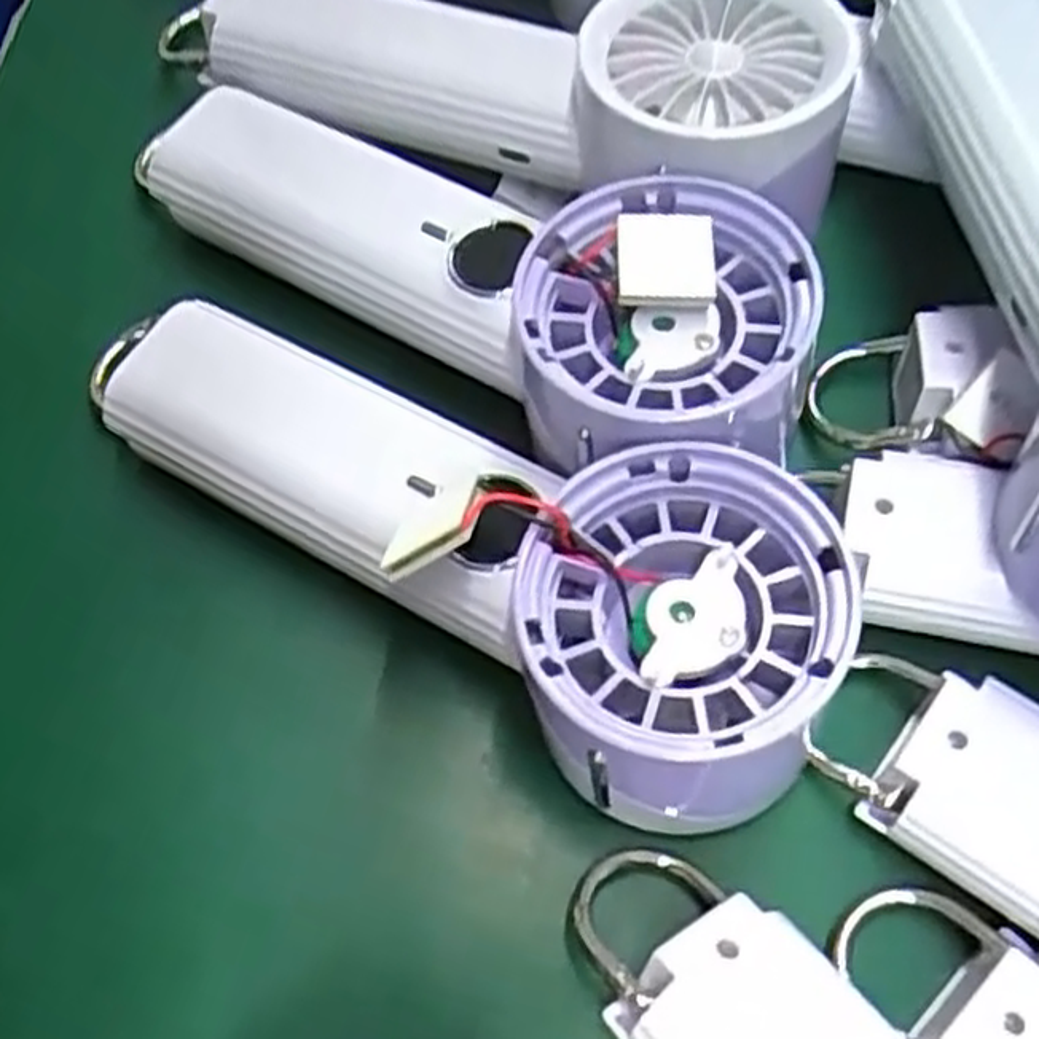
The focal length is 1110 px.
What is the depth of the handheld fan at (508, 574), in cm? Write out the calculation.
Endpoints: (174, 302), (794, 778)
Real size ~ 16.3 cm
Size in pixels = sqrt((794 - 174)**2 + (778 - 302)**2) = 782 px
Depth = focal length * real size / size in pixels = 1110 * 16.3 / 782 = 23.1 cm
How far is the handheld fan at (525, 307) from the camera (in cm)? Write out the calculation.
Endpoints: (136, 178), (824, 308)
Real size ~ 17.1 cm
Size in pixels = sqrt((824 - 136)**2 + (308 - 178)**2) = 700 px
Depth = focal length * real size / size in pixels = 1110 * 17.1 / 700 = 27.1 cm
